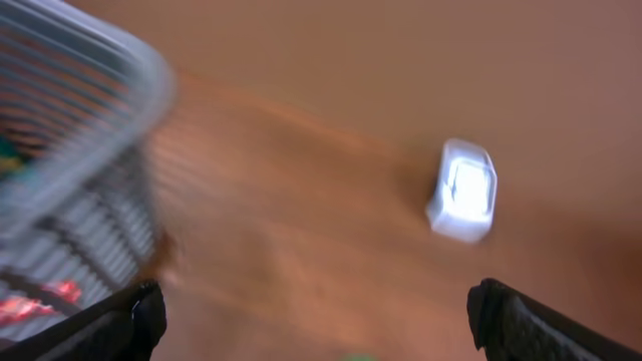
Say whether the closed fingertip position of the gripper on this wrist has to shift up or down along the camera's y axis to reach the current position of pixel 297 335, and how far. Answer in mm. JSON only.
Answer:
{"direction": "down", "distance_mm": 169}

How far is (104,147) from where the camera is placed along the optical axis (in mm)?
207

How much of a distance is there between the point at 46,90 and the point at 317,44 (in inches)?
14.28

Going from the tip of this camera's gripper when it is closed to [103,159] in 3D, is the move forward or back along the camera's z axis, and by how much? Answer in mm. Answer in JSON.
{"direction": "forward", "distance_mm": 111}

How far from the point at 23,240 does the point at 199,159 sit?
1.214ft

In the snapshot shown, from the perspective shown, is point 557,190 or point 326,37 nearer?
point 326,37

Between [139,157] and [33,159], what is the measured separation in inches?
10.42

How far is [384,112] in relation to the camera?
1.965 ft

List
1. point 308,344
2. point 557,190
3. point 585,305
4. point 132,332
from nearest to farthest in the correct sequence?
1. point 132,332
2. point 308,344
3. point 585,305
4. point 557,190

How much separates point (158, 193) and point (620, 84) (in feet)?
2.273

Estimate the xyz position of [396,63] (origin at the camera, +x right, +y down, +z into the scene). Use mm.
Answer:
(120, -189, 520)

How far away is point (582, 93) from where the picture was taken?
48.0 centimetres

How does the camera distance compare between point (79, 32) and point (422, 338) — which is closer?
point (79, 32)

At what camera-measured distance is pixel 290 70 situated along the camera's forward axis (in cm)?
58.1

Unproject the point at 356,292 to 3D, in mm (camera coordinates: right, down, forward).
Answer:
(51, 163, 478)

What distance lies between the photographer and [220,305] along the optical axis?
1.401 ft

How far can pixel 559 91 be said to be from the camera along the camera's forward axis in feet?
1.594

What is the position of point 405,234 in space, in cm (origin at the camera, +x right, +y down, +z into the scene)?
(14.3, 9.0, 55.5)

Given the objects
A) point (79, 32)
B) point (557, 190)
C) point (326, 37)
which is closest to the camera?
point (79, 32)

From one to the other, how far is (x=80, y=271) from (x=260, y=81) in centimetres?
44.0

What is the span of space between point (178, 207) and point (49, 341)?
46.5 cm

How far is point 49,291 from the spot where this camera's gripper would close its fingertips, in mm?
263

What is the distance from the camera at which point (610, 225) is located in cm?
67.1

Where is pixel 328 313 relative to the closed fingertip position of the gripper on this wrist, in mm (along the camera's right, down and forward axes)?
(10, 150, 357)

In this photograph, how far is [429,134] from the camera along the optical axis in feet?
2.007

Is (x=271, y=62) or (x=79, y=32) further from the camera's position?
(x=271, y=62)

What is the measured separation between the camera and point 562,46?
438 millimetres
